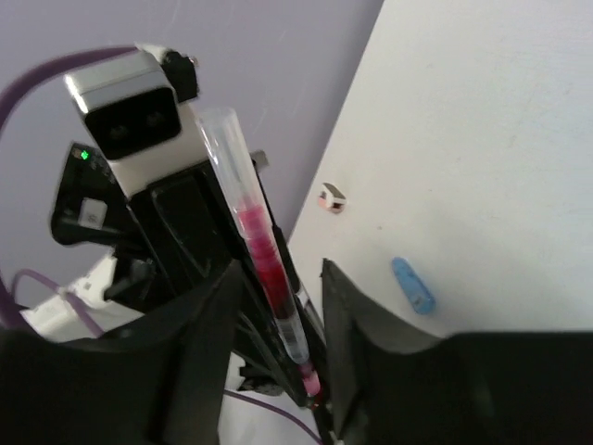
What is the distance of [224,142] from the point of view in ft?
0.347

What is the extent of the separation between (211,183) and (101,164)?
10.3 centimetres

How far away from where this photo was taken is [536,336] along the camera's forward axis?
0.035 metres

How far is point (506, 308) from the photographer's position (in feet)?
1.128

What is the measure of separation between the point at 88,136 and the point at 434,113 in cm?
55.5

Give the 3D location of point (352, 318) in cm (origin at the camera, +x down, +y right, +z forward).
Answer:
(2.2, 1.3, 8.8)

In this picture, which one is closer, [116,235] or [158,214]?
[158,214]

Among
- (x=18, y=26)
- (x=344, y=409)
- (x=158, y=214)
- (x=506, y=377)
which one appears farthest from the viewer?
(x=18, y=26)

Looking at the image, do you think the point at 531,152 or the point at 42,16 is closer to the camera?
the point at 531,152

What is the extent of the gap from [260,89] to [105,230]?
0.487 metres

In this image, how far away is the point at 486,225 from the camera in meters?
0.377

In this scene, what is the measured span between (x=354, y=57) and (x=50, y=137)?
0.558 meters

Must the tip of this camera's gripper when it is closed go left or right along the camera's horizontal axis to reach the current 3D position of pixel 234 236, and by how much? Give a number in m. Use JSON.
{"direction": "left", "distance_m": 0.026}

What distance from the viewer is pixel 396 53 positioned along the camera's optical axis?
1.852ft

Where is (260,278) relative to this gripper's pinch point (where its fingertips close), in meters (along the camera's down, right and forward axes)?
(0.002, -0.007, -0.018)

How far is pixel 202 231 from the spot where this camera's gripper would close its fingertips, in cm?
5.4

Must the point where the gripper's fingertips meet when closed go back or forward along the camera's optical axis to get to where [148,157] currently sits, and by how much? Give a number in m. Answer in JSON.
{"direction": "forward", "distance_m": 0.040}

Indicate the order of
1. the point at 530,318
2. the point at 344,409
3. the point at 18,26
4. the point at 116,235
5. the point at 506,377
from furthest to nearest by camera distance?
the point at 18,26 → the point at 530,318 → the point at 116,235 → the point at 344,409 → the point at 506,377

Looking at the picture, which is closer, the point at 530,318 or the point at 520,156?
the point at 530,318

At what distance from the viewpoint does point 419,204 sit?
1.541ft

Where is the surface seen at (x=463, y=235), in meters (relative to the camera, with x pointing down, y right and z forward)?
(0.009, 0.185, 0.401)

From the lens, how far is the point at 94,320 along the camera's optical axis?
33.7cm

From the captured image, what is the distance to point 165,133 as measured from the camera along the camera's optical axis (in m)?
0.187

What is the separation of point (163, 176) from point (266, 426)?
72.8 centimetres

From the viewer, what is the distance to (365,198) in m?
0.577

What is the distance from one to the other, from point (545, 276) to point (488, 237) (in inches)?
2.67

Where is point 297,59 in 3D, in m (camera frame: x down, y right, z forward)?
(-0.307, 0.002, 0.661)
